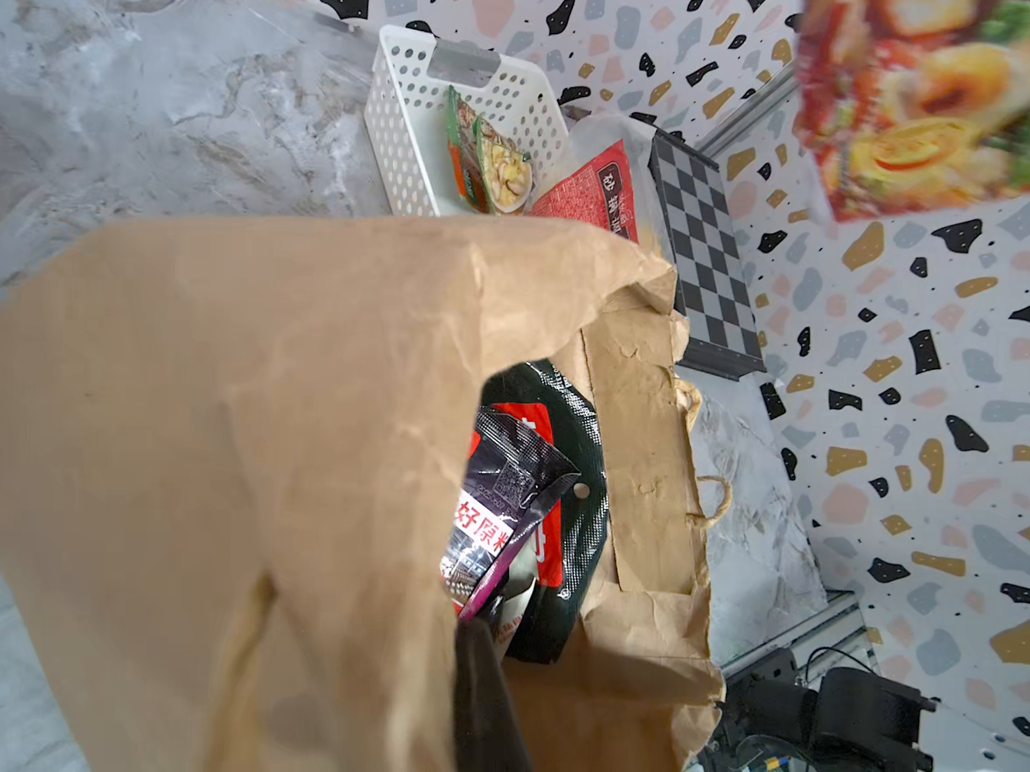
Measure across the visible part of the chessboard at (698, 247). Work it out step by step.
True size ≈ 37.0 cm
Opposite edges: (677, 139), (725, 376)
Size in the image = sqrt((725 - 677)^2 + (376 - 139)^2) = 242 px
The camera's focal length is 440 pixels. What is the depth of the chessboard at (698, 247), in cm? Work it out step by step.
Distance = focal length * true size / size in the image = 440 * 37.0 / 242 = 67.3 cm
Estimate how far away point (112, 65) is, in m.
0.354
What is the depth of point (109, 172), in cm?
33.2
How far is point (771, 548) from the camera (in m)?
0.596
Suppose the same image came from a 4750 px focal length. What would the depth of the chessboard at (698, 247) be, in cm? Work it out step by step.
Distance = focal length * true size / size in the image = 4750 * 37.0 / 242 = 726.2 cm
